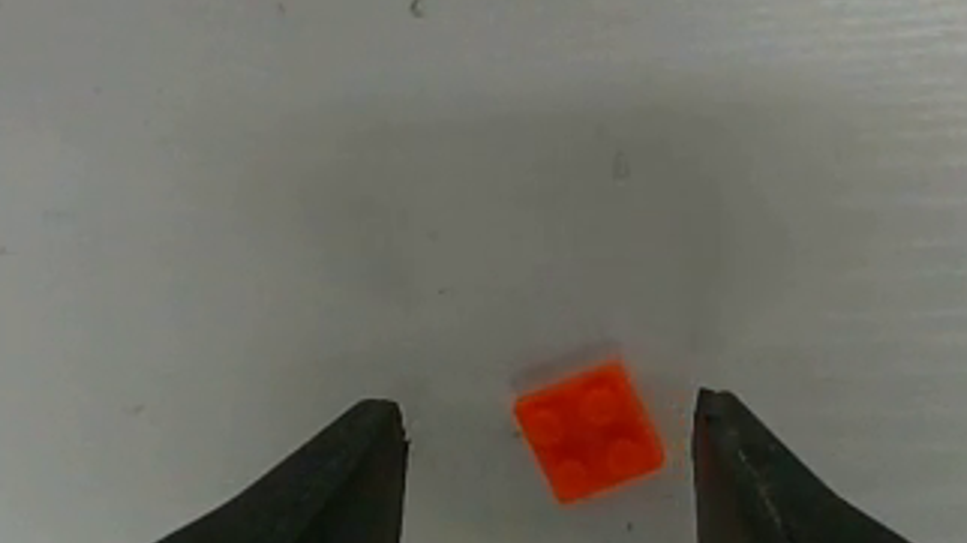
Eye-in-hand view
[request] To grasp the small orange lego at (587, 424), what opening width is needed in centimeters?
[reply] approximately 1.7 cm
